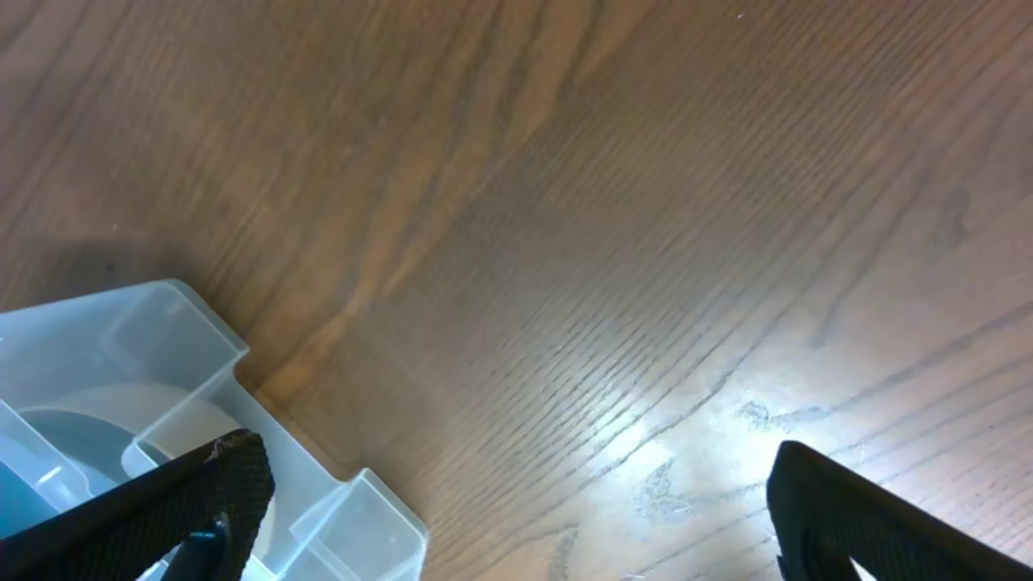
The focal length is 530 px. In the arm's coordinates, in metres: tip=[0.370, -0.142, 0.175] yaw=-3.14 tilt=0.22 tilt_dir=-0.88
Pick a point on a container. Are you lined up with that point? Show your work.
Container: at (123, 392)
Where the gripper would land: (563, 264)
Error right in the picture ≈ -0.240 m
Error up in the picture ≈ -0.074 m
Picture right, in the arm's axes = (cos(yaw), sin(yaw)) = (cos(-3.14), sin(-3.14)) = (-1.000, -0.002)
Picture up, in the arm's axes = (-sin(yaw), cos(yaw)) = (0.002, -1.000)
Move = error right * picture right + error up * picture up = -0.240 * (-1.000, -0.002) + (-0.074) * (0.002, -1.000) = (0.240, 0.074) m
New position = tip + move = (0.370, -0.142) + (0.240, 0.074) = (0.610, -0.068) m
Distance to move = sqrt(0.240^2 + 0.074^2) = 0.251 m
Lined up (within 0.02 m)? 0.251 >= 0.02, so no
